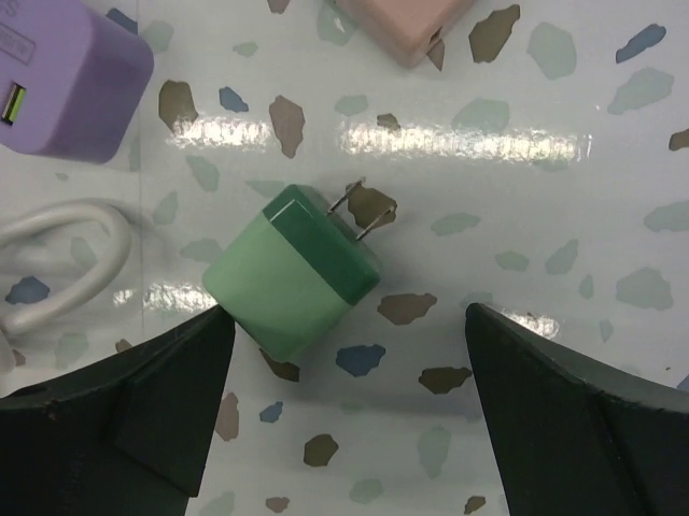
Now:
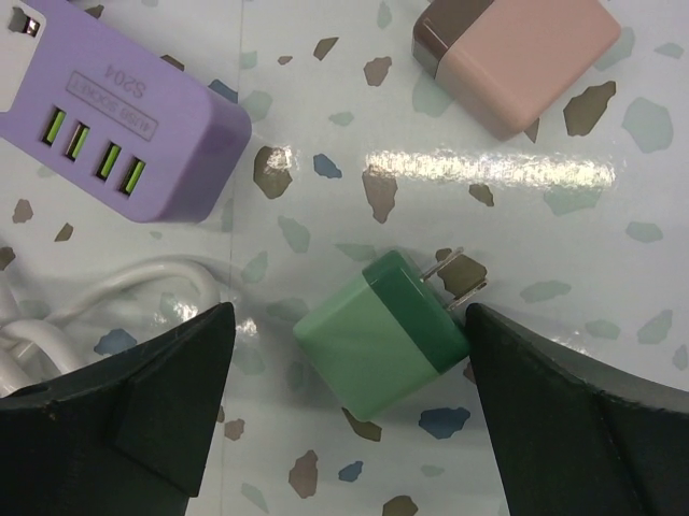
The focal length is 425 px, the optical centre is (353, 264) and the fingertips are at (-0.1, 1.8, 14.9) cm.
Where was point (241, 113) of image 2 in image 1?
[139, 43]
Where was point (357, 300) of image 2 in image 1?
[261, 238]
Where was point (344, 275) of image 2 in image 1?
[252, 213]
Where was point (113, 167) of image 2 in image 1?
out of view
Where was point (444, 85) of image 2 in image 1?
[346, 11]
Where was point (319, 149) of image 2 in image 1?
[224, 82]
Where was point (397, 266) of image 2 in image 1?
[295, 200]
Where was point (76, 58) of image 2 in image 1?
out of view
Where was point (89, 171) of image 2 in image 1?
out of view
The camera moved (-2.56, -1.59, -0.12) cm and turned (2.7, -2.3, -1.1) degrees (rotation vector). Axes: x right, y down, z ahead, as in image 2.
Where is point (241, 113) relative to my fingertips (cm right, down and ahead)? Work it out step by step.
Same point in image 1: (139, 43)
Lens distortion: small
Corrected for the turn = (139, 43) rotated by (-2.7, 2.3, 1.1) degrees = (168, 68)
Disparity in x = 168 - 241 = -73 px
Pixels from centre = 168 - 353 = -185 px
Depth = (focal length · move right - pixels from centre · move ahead) / disparity = (425 · (-2.56) - (-185) · (-0.12)) / (-73) = (-1088 - 22.2) / (-73) = -1110.2 / (-73) = 15.2 cm
Right of the camera = (x - centre x) · depth / focal length = (241 - 353) · 15.2 / 425 = -4.0 cm
Down from the camera = (y - centre y) · depth / focal length = (113 - 264) · 15.2 / 425 = -5.4 cm
From the fingertips = (right, down, depth) - fingertips = (-4.0, -5.4, 15.2) - (-0.1, 1.8, 14.9) = (-3.9, -7.2, 0.3) cm
Between the fingers? no
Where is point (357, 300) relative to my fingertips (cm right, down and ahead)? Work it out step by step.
Same point in image 1: (261, 238)
Lens distortion: small
Corrected for the turn = (261, 238) rotated by (-2.7, 2.3, 1.1) degrees = (279, 257)
Disparity in x = 279 - 357 = -78 px
Pixels from centre = 279 - 353 = -74 px
Depth = (focal length · move right - pixels from centre · move ahead) / disparity = (425 · (-2.56) - (-74) · (-0.12)) / (-78) = (-1088 - 8.88) / (-78) = -1096.88 / (-78) = 14.1 cm
Right of the camera = (x - centre x) · depth / focal length = (357 - 353) · 14.1 / 425 = 0.1 cm
Down from the camera = (y - centre y) · depth / focal length = (300 - 264) · 14.1 / 425 = 1.2 cm
From the fingertips = (right, down, depth) - fingertips = (0.1, 1.2, 14.1) - (-0.1, 1.8, 14.9) = (0.2, -0.6, -0.8) cm
Between the fingers? maybe
